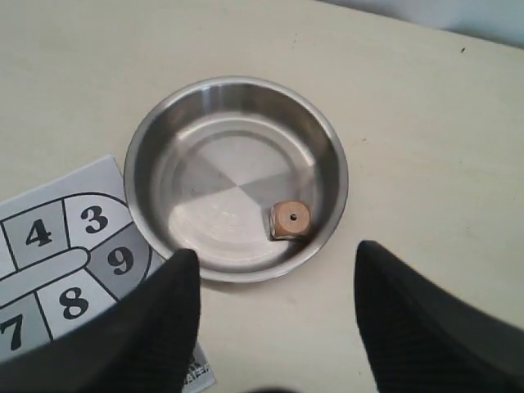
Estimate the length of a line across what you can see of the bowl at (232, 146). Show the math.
True span ≈ 17.9 cm
Opposite edges: (138, 128), (335, 229)
Span in the image = √((335 - 138)² + (229 - 128)²) = 221 px
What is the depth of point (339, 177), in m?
0.333
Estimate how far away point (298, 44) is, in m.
0.438
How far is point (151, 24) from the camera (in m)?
0.432
